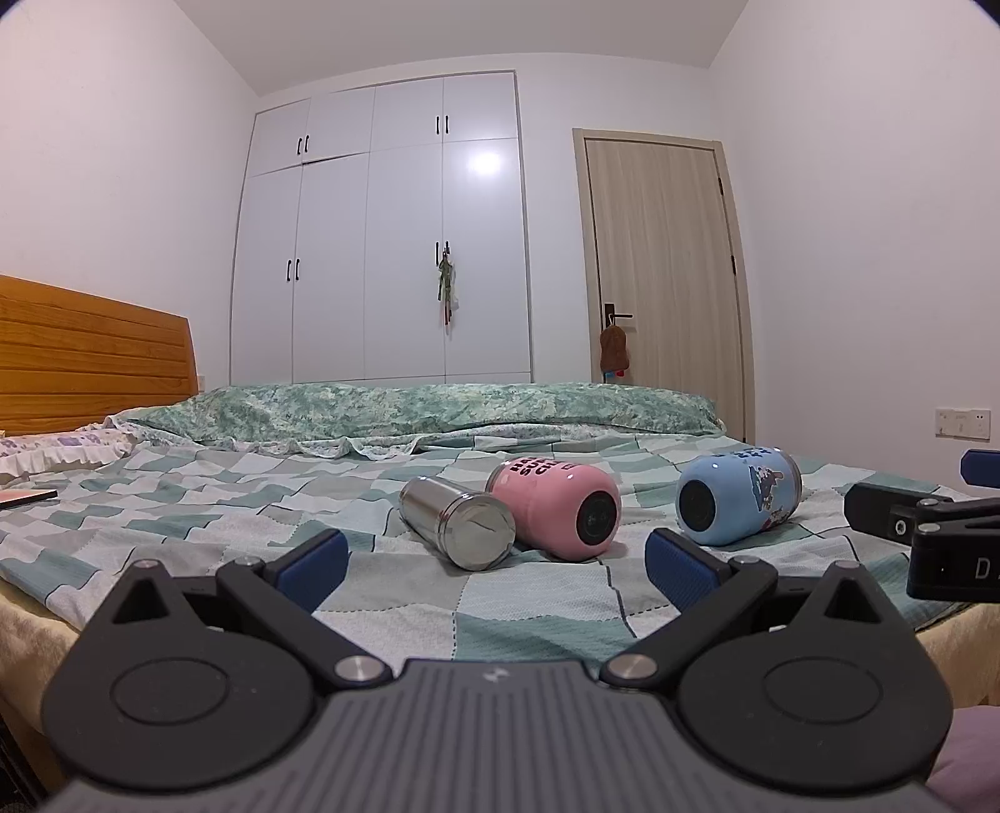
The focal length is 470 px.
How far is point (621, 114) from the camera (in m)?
2.31
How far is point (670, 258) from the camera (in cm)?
233.7
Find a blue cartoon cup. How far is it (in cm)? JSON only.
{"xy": [734, 495], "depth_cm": 35.8}
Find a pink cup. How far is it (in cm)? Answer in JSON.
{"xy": [564, 506], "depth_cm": 36.5}
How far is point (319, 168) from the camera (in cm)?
236.3
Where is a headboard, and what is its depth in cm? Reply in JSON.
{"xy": [109, 374], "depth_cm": 134.3}
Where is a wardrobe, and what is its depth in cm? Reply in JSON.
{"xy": [362, 184], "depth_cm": 236.0}
